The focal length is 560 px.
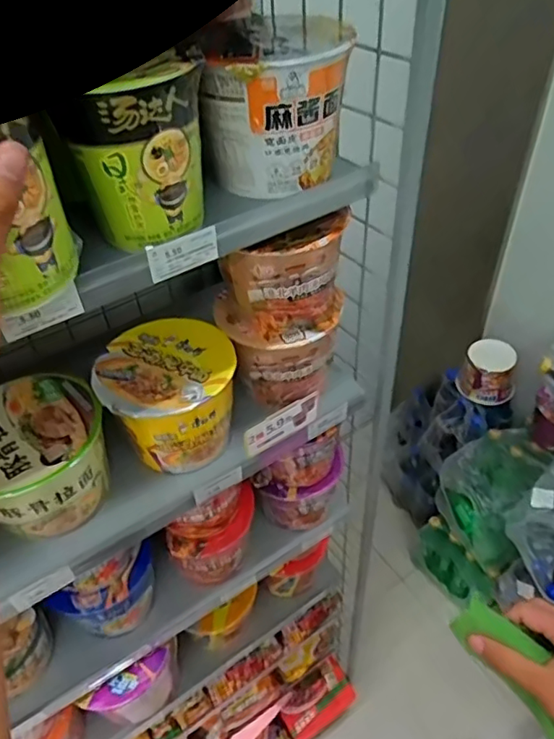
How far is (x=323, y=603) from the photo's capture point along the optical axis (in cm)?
107.8

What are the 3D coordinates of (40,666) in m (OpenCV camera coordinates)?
(-0.276, 0.347, 0.657)

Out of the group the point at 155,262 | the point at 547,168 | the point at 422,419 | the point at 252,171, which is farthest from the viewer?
the point at 422,419

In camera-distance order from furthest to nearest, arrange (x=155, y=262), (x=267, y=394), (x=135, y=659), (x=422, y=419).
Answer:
(x=422, y=419) > (x=135, y=659) > (x=267, y=394) > (x=155, y=262)

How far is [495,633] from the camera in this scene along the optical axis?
1.627ft

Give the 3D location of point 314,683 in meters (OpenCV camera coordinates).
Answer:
(0.086, 0.725, 1.298)

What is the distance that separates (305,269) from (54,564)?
39.7 cm

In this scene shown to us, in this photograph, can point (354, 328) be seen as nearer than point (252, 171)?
No

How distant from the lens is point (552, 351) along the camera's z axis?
109.0cm

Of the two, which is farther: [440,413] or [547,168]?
[440,413]

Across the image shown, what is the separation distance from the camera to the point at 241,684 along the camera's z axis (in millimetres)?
1023

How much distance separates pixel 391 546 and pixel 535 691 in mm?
1273

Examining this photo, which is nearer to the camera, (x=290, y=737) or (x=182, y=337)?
(x=182, y=337)

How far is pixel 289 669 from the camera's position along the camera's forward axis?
1175mm

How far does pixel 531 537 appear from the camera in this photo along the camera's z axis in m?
1.216

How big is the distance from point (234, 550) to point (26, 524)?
29.7 centimetres

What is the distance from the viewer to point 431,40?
0.390 meters

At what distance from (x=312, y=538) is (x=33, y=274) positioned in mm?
578

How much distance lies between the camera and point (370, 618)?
156.1cm

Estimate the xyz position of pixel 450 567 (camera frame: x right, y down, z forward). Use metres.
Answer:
(0.467, 0.531, 1.512)

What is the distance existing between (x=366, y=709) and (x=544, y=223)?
1264 mm

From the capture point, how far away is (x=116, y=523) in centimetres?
60.5

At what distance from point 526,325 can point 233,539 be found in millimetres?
1102
